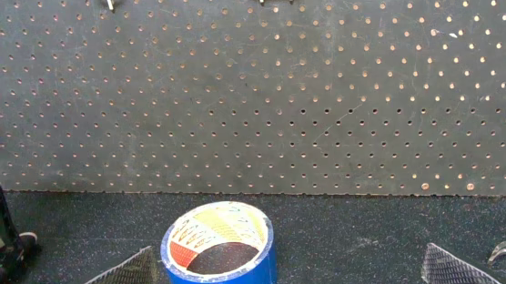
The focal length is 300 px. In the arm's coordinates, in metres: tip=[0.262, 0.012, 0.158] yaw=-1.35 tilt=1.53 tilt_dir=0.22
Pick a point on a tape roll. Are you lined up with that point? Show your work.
Tape roll: at (218, 259)
Going straight down, the gripper lands: below the image
Error right in the image ≈ -0.076 m
Error up in the image ≈ 0.126 m
Image right, in the arm's axes = (cos(yaw), sin(yaw)) = (cos(-1.35), sin(-1.35)) = (0.219, -0.976)
Image up, in the arm's axes = (-sin(yaw), cos(yaw)) = (0.976, 0.219)
Move = error right × image right + error up × image up = -0.076 × (0.219, -0.976) + 0.126 × (0.976, 0.219) = (0.106, 0.102) m
Target = tip + move = (0.262, 0.012) + (0.106, 0.102) = (0.368, 0.114) m
Distance to move = √(0.106² + 0.102²) = 0.147 m
Lined up (within 0.02 m)? 0.147 ≥ 0.02, so no
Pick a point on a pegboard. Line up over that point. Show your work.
Pegboard: at (291, 100)
Going straight down, the gripper lands: below the image
Error right in the image ≈ -0.004 m
Error up in the image ≈ 0.243 m
Image right, in the arm's axes = (cos(yaw), sin(yaw)) = (cos(-1.35), sin(-1.35)) = (0.219, -0.976)
Image up, in the arm's axes = (-sin(yaw), cos(yaw)) = (0.976, 0.219)
Move = error right × image right + error up × image up = -0.004 × (0.219, -0.976) + 0.243 × (0.976, 0.219) = (0.236, 0.057) m
Target = tip + move = (0.262, 0.012) + (0.236, 0.057) = (0.498, 0.069) m
Distance to move = √(0.236² + 0.057²) = 0.243 m
Lined up before the move (within 0.02 m)? 0.243 ≥ 0.02, so no
